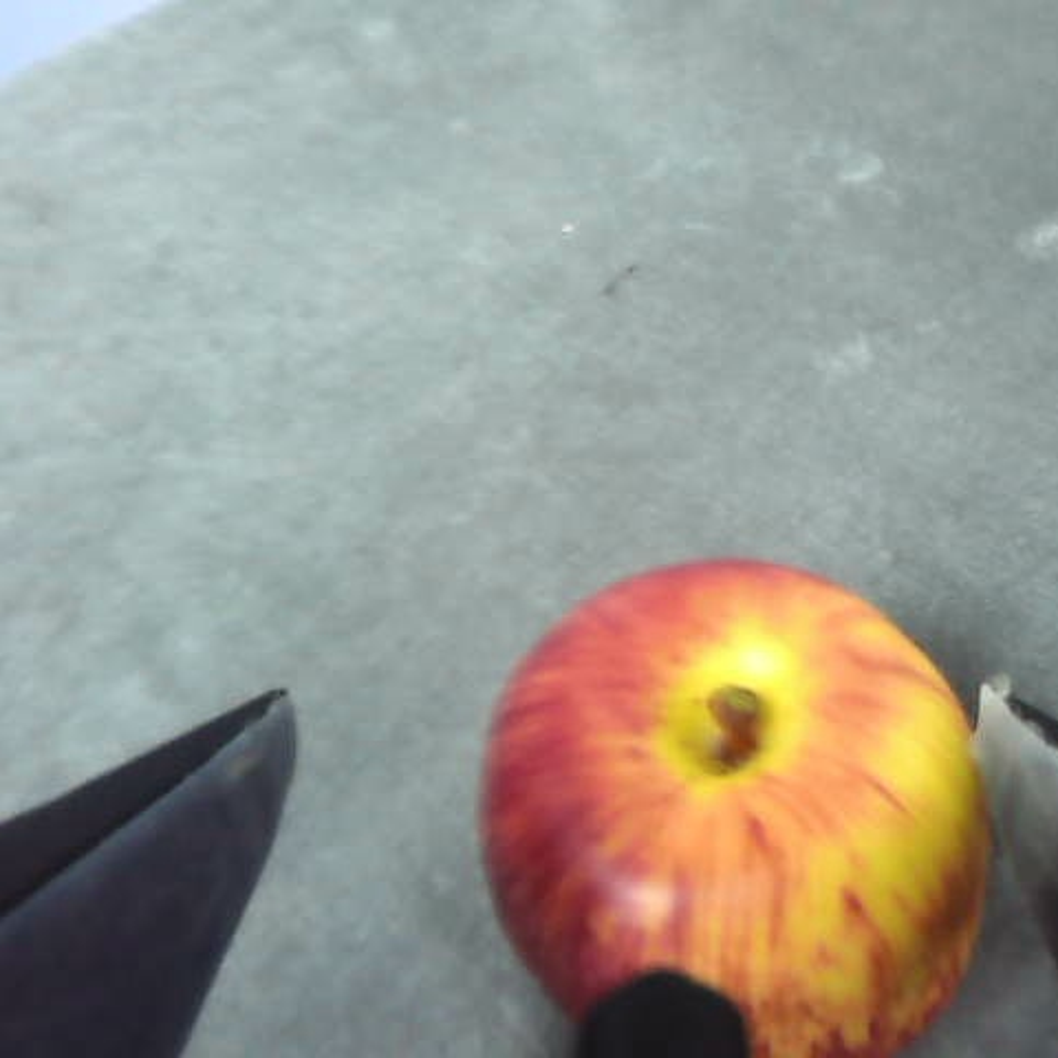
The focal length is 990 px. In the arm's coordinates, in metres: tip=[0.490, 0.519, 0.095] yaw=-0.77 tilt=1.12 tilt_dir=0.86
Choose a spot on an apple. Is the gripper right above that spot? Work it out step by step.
Apple: pixel (730, 805)
Where the gripper would land: (649, 717)
Error right in the image ≈ 0.011 m
Error up in the image ≈ -0.016 m
Image right, in the arm's axes = (cos(yaw), sin(yaw)) = (cos(-0.77), sin(-0.77)) = (0.718, -0.696)
Image up, in the arm's axes = (-sin(yaw), cos(yaw)) = (0.696, 0.718)
Move = error right × image right + error up × image up = 0.011 × (0.718, -0.696) + (-0.016) × (0.696, 0.718) = (-0.003, -0.019) m
Goal = tip + move = (0.490, 0.519) + (-0.003, -0.019) = (0.487, 0.500) m
Distance to move = √((-0.003)² + (-0.019)²) = 0.019 m
Lined up (within 0.02 m)? 0.019 < 0.02, so yes
